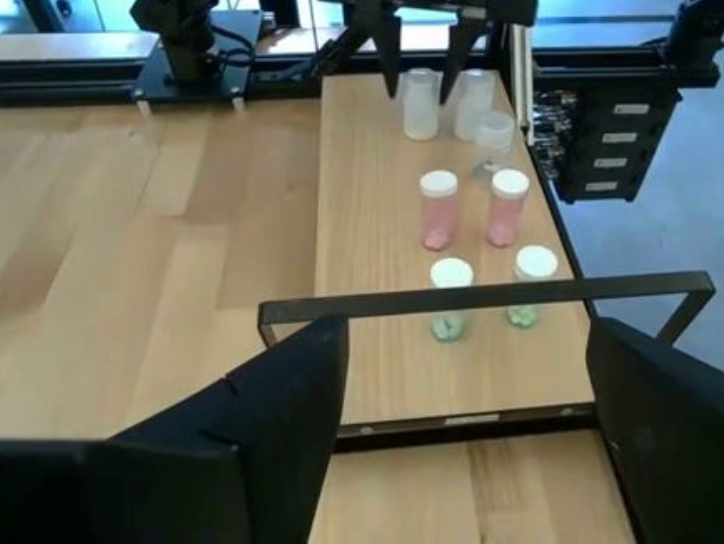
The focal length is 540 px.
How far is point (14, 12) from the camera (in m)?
2.559
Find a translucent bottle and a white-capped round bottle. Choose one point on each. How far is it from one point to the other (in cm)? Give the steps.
Translucent bottle: pixel (441, 207), depth ≈ 39.8 cm
White-capped round bottle: pixel (422, 79), depth ≈ 50.7 cm
Gap across the image ≈ 13.0 cm
Depth gap = 50.7 − 39.8 = 10.9 cm
Distance = √(gap across the image² + depth gap²) = √(13.0² + 10.9²) = 17.0 cm
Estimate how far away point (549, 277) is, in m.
0.341
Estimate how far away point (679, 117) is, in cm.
215.8
